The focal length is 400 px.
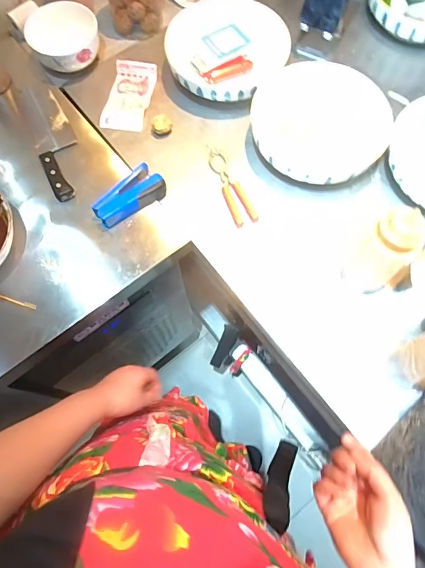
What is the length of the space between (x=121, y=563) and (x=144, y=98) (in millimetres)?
771

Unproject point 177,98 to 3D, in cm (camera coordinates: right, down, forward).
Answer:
(-6.9, -36.3, 79.0)

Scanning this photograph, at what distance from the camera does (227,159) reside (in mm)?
715

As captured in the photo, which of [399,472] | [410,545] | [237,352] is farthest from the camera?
[237,352]

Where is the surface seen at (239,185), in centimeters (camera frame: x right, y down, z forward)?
(4.6, -16.9, 69.1)

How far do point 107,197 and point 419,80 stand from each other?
69.1 cm

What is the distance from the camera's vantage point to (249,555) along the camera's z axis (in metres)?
0.233

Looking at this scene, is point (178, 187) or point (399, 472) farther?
point (178, 187)

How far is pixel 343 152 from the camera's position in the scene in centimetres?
65.8

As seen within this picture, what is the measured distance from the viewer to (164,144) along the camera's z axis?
2.423 feet

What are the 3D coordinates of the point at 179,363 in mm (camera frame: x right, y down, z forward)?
(-113, 271, 1378)

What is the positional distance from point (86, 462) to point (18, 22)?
0.837 meters

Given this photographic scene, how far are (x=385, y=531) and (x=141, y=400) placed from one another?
347mm

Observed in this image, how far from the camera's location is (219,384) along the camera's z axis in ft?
4.402

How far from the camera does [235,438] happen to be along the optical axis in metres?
1.306

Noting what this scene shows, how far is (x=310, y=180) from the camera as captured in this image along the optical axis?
25.38 inches

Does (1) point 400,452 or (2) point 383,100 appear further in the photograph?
(2) point 383,100

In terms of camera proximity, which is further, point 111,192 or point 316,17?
point 316,17

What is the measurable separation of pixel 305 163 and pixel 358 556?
531 millimetres

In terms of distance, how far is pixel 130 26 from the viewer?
813 millimetres

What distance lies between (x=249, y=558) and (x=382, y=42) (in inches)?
38.21

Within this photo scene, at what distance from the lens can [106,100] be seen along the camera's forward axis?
780mm

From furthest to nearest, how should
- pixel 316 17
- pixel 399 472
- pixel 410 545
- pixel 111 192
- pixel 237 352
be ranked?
pixel 237 352 > pixel 316 17 > pixel 111 192 > pixel 399 472 > pixel 410 545
